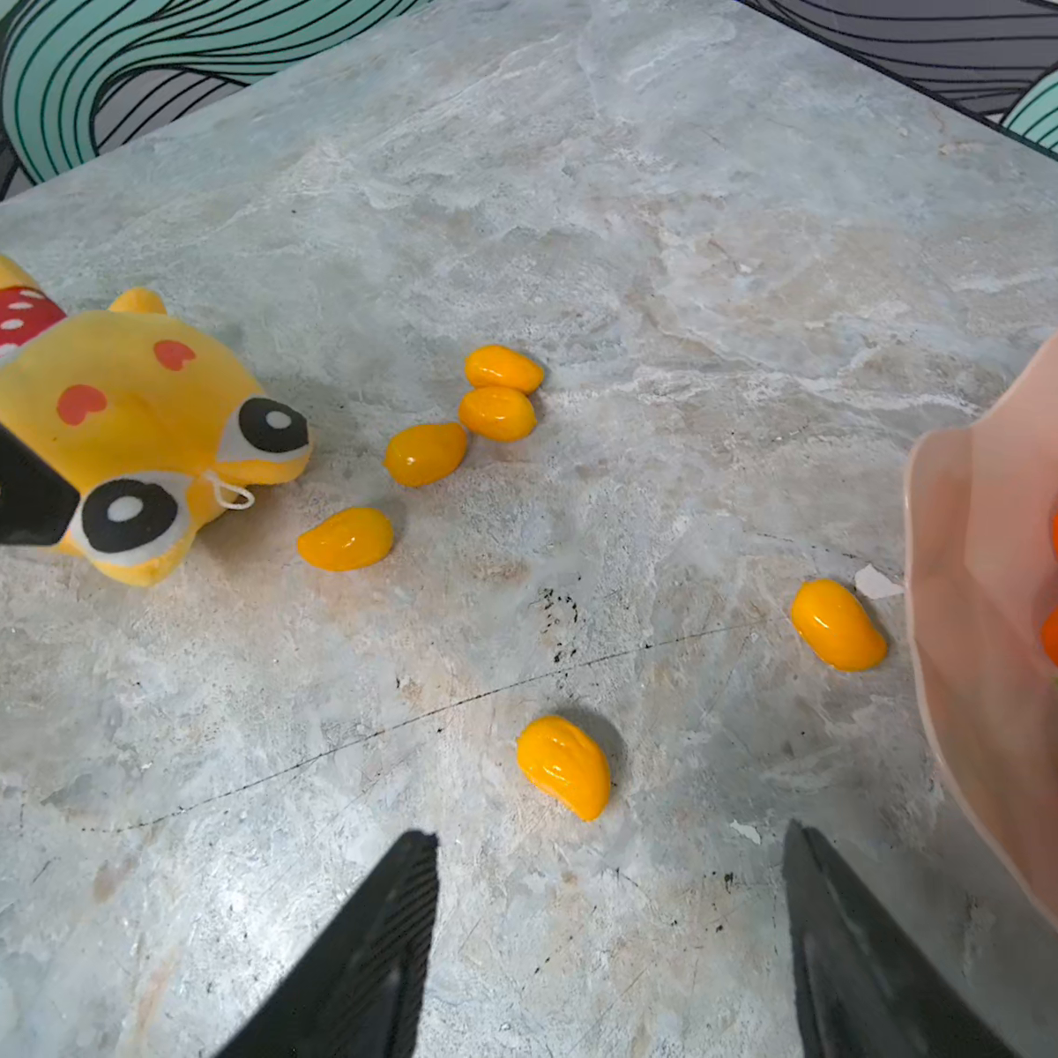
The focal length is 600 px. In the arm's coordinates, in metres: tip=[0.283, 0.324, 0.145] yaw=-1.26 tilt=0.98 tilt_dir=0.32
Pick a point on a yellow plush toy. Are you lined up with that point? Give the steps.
Yellow plush toy: pixel (119, 412)
Where the gripper would land if lowered vertically: (606, 872)
Offset right in the picture ≈ -0.182 m
Offset up in the picture ≈ 0.145 m
Picture right, in the arm's axes = (cos(yaw), sin(yaw)) = (cos(-1.26), sin(-1.26)) = (0.306, -0.952)
Picture up, in the arm's axes = (-sin(yaw), cos(yaw)) = (0.952, 0.306)
Move = offset right × picture right + offset up × picture up = -0.182 × (0.306, -0.952) + 0.145 × (0.952, 0.306) = (0.082, 0.218) m
Target = tip + move = (0.283, 0.324) + (0.082, 0.218) = (0.365, 0.542) m
Length of the move = √(0.082² + 0.218²) = 0.233 m
Lined up (within 0.02 m)? 0.233 ≥ 0.02, so no
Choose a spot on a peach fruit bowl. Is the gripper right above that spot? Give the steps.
Peach fruit bowl: pixel (961, 548)
Where the gripper would land if lowered vertically: (606, 872)
Offset right in the picture ≈ 0.138 m
Offset up in the picture ≈ 0.100 m
Picture right, in the arm's axes = (cos(yaw), sin(yaw)) = (cos(-1.26), sin(-1.26)) = (0.306, -0.952)
Picture up, in the arm's axes = (-sin(yaw), cos(yaw)) = (0.952, 0.306)
Move = offset right × picture right + offset up × picture up = 0.138 × (0.306, -0.952) + 0.100 × (0.952, 0.306) = (0.137, -0.101) m
Target = tip + move = (0.283, 0.324) + (0.137, -0.101) = (0.420, 0.223) m
Length of the move = √(0.137² + (-0.101)²) = 0.170 m
Lined up (within 0.02 m)? 0.170 ≥ 0.02, so no
